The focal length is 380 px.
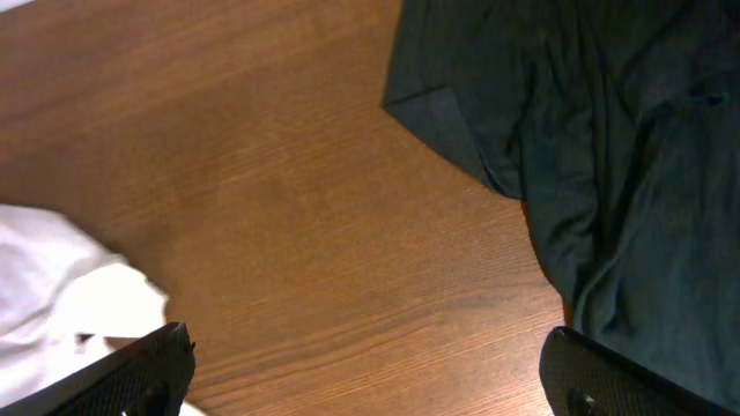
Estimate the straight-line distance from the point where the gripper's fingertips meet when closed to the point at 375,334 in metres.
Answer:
0.230

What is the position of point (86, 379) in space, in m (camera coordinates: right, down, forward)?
(-0.048, 0.030, 0.063)

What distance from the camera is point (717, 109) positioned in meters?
0.297

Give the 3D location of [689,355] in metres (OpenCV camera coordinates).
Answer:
(0.252, 0.116, 0.290)

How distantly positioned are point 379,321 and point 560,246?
6.41 inches

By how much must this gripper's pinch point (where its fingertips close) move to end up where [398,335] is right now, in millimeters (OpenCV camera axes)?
(27, 73, 218)

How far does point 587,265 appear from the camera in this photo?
0.990 ft

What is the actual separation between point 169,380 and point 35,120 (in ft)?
1.307

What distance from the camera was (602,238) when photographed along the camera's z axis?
302mm

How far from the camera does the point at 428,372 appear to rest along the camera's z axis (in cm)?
30.7

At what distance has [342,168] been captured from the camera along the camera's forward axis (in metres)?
0.334

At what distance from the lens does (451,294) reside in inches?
12.42

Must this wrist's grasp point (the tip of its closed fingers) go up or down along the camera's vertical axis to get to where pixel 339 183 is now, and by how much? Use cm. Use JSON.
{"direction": "up", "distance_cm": 5.6}

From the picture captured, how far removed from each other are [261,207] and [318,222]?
5.2cm

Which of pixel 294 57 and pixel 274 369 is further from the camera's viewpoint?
pixel 294 57

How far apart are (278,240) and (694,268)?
34.1cm

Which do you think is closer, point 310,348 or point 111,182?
point 310,348

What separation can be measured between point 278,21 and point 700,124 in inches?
14.72

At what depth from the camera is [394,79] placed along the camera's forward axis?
342 mm

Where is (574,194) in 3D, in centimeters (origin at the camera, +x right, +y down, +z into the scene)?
(17.3, -1.0, 31.2)

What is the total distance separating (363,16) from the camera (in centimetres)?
35.4

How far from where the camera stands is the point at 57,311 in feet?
1.067

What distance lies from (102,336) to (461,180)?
340mm

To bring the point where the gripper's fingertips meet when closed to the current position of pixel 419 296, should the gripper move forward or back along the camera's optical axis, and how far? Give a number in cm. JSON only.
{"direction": "forward", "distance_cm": 22.1}

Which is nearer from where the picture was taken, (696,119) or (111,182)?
(696,119)
